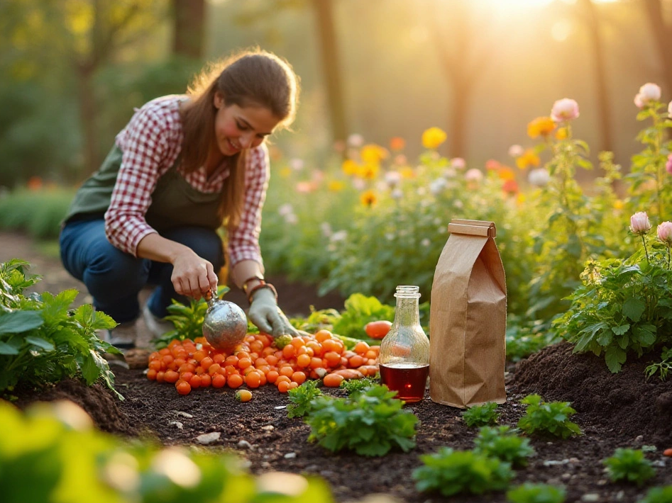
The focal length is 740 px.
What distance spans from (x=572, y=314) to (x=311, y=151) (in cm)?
848

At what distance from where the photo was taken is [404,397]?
8.82ft

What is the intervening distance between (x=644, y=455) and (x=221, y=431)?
1.33m

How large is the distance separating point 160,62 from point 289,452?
8624mm

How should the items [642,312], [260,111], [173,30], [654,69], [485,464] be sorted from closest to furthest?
[485,464]
[642,312]
[260,111]
[173,30]
[654,69]

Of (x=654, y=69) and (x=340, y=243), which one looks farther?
(x=654, y=69)

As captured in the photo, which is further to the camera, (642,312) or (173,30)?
(173,30)

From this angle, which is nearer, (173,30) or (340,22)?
(173,30)

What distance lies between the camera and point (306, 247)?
6.24 metres

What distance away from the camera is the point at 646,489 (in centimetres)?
190

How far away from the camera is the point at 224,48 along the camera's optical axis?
3200cm

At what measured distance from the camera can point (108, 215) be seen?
3305mm

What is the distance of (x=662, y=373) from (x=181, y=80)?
25.9 feet

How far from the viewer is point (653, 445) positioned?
88.7 inches

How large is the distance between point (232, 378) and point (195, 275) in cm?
45

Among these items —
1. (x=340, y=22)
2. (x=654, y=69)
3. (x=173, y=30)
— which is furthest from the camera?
(x=340, y=22)

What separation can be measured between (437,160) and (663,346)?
2539 mm

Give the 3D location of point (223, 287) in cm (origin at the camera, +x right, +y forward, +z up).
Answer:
(-48, 318, -15)

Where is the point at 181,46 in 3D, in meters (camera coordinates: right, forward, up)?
(-2.01, 9.57, 2.67)

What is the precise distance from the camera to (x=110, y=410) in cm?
239

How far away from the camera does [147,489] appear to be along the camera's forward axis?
3.40 feet

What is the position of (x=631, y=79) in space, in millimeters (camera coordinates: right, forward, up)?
(10910, 27875, 6368)

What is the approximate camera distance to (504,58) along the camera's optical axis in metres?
27.5
